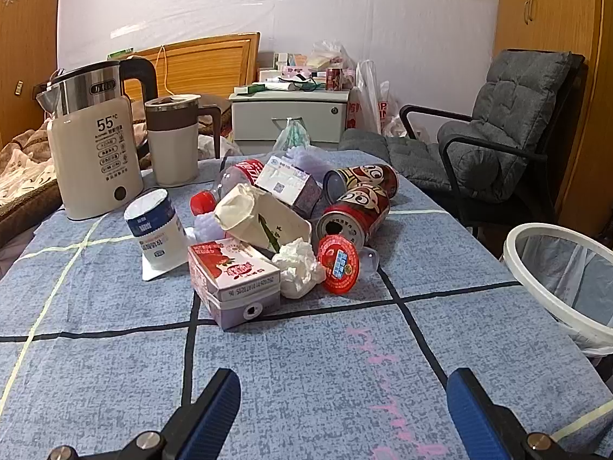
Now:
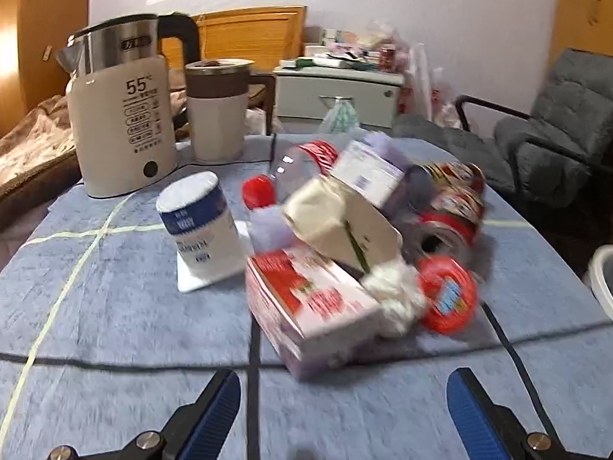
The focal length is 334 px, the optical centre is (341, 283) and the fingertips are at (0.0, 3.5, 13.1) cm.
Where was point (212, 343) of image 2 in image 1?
[165, 312]
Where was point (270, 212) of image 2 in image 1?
[209, 216]
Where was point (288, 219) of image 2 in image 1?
[217, 218]
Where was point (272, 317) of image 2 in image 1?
[203, 284]
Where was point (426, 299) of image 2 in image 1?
[322, 268]
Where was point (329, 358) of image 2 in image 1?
[244, 311]
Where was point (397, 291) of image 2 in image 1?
[294, 261]
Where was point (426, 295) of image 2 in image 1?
[322, 265]
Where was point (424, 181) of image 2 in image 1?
[338, 183]
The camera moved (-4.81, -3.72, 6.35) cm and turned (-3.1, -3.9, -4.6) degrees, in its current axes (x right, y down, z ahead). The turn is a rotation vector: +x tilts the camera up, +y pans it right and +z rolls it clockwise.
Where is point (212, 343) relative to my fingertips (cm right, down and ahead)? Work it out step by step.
Match in image 1: (165, 312)
Lens distortion: noticeable, but triangulation still works here
Without the rotation = (165, 312) rotated by (3.1, 3.9, 4.6) degrees = (192, 280)
Shift in y = 280 − 343 = -63 px
Pixels from centre = 280 − 283 = -3 px
Depth = (focal length × move down − pixels from centre × move ahead) ÷ shift = (334 × (-3.72) − (-3) × 6.35) ÷ (-63) = (-1242.48 − (-19.05)) ÷ (-63) = -1223.43 ÷ (-63) = 19.4 cm
Right of the camera ≈ -8.1 cm
Down from the camera ≈ 3.7 cm
Offset = (right, down, depth) − fingertips = (-8.1, 3.7, 19.4) − (0.0, 3.5, 13.1) = (-8.1, 0.2, 6.3) cm
Between the fingers? no
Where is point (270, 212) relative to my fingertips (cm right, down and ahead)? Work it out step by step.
Match in image 1: (209, 216)
Lens distortion: too large to triangulate
Estimated depth ≈ 23.9 cm
Right of the camera ≈ -5.3 cm
Down from the camera ≈ -5.2 cm
Offset = (right, down, depth) − fingertips = (-5.3, -5.2, 23.9) − (0.0, 3.5, 13.1) = (-5.3, -8.7, 10.8) cm
Between the fingers? no
